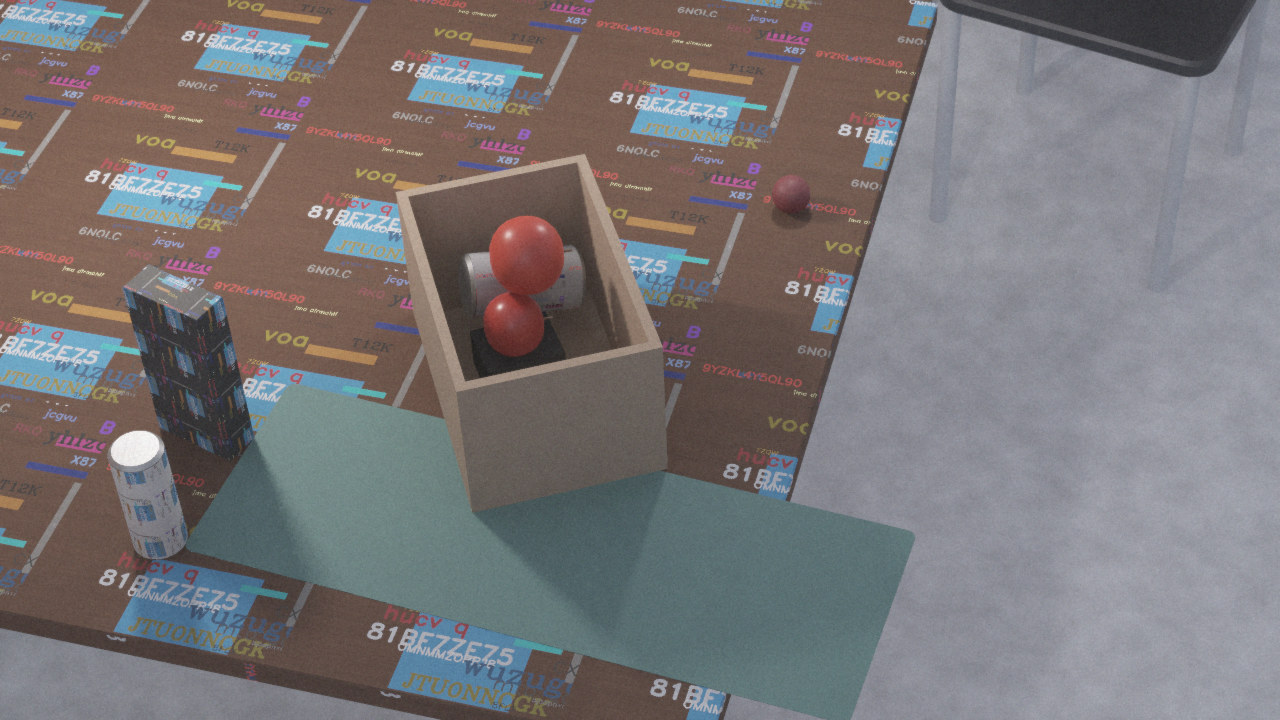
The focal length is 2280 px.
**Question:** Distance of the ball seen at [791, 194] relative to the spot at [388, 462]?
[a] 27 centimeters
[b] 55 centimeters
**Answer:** [b] 55 centimeters

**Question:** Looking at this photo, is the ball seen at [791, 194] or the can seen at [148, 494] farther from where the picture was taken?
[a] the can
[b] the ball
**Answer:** [b] the ball

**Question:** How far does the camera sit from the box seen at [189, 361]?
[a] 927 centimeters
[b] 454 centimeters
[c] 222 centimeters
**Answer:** [c] 222 centimeters

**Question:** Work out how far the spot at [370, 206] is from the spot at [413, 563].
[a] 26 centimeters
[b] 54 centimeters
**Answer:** [b] 54 centimeters

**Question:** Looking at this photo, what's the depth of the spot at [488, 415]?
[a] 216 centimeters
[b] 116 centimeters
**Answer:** [a] 216 centimeters

